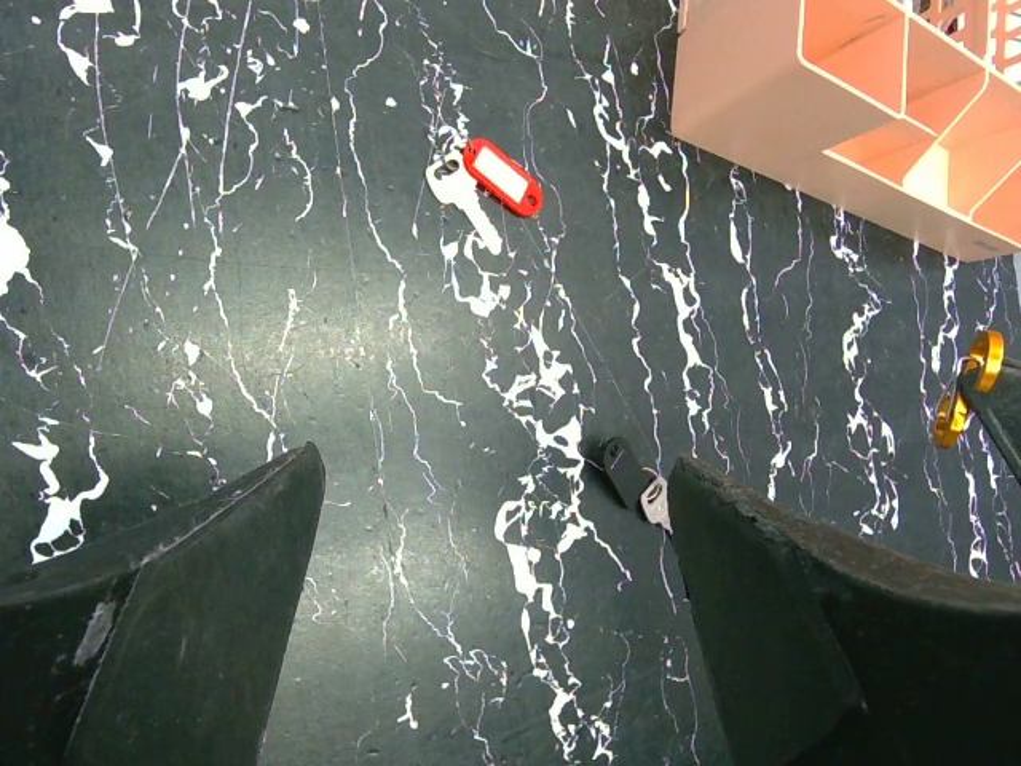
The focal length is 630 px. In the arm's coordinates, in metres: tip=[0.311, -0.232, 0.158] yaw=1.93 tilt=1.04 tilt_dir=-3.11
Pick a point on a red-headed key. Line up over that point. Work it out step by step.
Red-headed key: pixel (487, 163)
Going straight down, the gripper lands at: (342, 454)
Gap right in the picture ≈ 0.065 m
Gap up in the picture ≈ 0.143 m
Picture right, in the arm's axes = (cos(yaw), sin(yaw)) = (cos(1.93), sin(1.93)) = (-0.352, 0.936)
Picture up, in the arm's axes = (-sin(yaw), cos(yaw)) = (-0.936, -0.352)
Move = gap right × picture right + gap up × picture up = 0.065 × (-0.352, 0.936) + 0.143 × (-0.936, -0.352) = (-0.157, 0.011) m
New position = tip + move = (0.311, -0.232) + (-0.157, 0.011) = (0.154, -0.221) m
Length of the move = √((-0.157)² + 0.011²) = 0.157 m
Lined up to begin with (within 0.02 m)? 0.157 ≥ 0.02, so no
